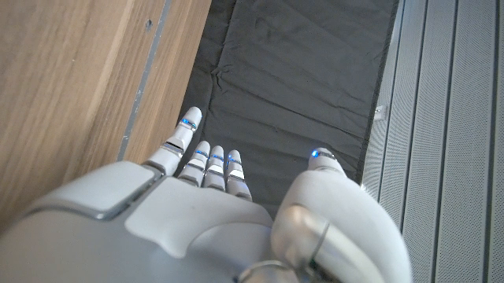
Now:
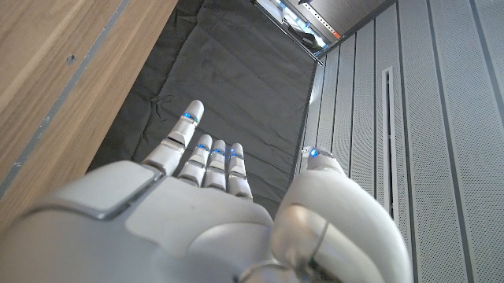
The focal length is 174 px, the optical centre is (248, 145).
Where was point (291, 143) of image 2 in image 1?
[365, 102]
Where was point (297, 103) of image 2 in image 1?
[371, 50]
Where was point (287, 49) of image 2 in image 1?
out of view
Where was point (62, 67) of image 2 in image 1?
[143, 35]
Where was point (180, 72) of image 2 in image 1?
[235, 38]
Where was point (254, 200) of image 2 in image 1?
hidden
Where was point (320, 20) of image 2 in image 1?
out of view
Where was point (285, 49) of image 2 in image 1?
out of view
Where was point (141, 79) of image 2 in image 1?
[200, 52]
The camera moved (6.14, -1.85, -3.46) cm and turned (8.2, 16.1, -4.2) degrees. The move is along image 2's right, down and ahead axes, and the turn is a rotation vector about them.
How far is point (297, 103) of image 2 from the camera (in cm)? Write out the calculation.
Same point in image 1: (371, 50)
Lens distortion: small, but non-square pixels can throw off triangulation
Depth ≈ 108.7 cm
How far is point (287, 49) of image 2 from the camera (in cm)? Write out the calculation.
Same point in image 1: out of view, so can't triangulate
Depth ≈ 108.6 cm
